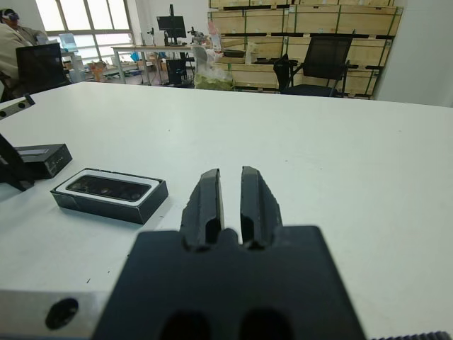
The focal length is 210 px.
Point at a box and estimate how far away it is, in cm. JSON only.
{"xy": [113, 202], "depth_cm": 19.7}
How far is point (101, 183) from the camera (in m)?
0.225
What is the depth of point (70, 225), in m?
0.202
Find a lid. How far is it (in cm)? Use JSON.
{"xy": [42, 159], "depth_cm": 26.2}
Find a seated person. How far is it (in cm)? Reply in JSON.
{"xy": [12, 36], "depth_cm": 167.2}
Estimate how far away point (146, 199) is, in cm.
20.2
